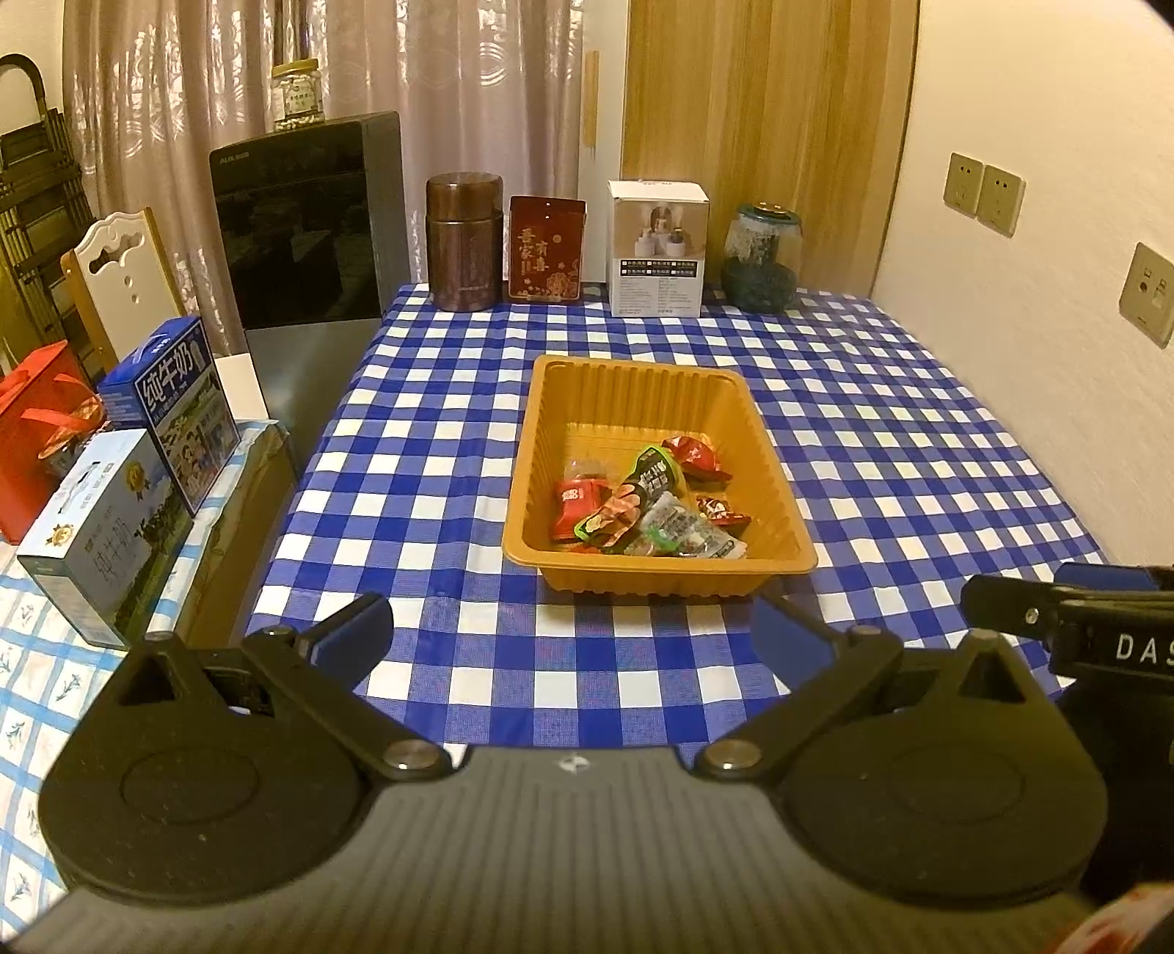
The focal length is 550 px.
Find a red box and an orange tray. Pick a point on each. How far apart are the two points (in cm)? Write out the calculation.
Red box: at (547, 250), depth ≈ 73.7 cm
Orange tray: at (789, 514), depth ≈ 38.0 cm
Gap across the image ≈ 39.2 cm
Depth gap = 73.7 − 38.0 = 35.7 cm
Distance = √(gap across the image² + depth gap²) = √(39.2² + 35.7²) = 53.0 cm
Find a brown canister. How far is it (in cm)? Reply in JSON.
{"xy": [464, 250], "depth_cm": 71.5}
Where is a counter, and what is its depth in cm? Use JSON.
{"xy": [918, 456], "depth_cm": 53.5}
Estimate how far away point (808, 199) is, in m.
0.789
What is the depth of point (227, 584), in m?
0.795
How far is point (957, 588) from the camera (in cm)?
38.9
